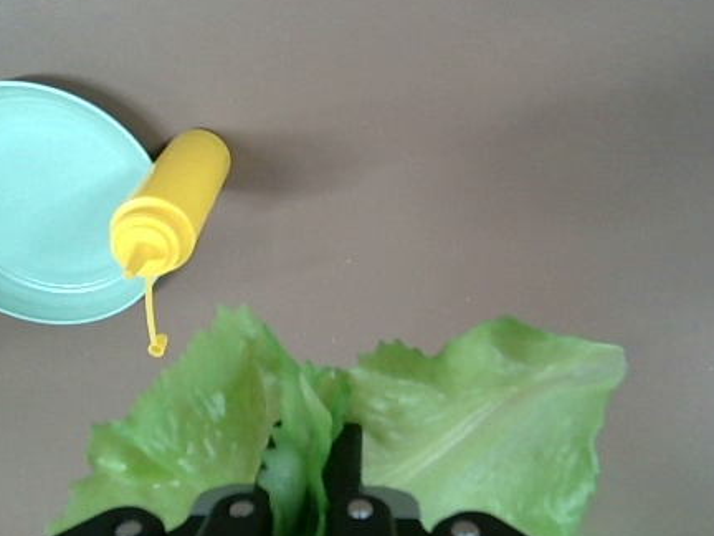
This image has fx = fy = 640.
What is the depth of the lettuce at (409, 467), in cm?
15.2
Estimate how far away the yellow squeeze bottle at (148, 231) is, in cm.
33.9
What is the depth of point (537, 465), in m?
0.155
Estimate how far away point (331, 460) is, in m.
0.138
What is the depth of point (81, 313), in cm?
51.9
